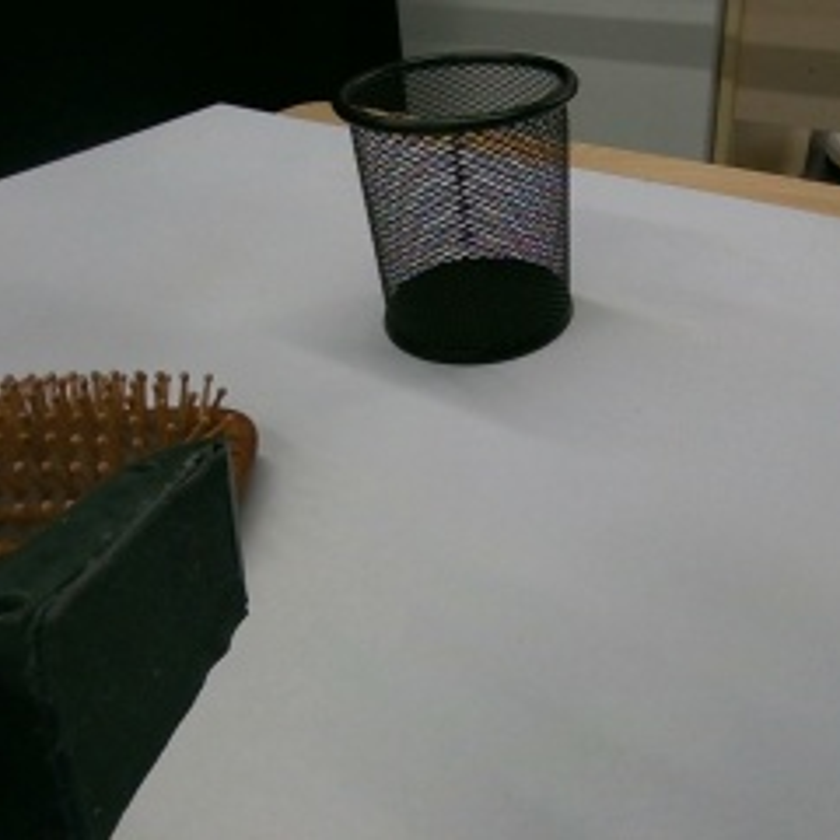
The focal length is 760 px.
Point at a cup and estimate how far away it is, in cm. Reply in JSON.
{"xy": [467, 201], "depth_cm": 26.5}
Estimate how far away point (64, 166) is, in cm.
54.4
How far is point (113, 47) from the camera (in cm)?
133.7
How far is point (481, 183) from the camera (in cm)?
26.2
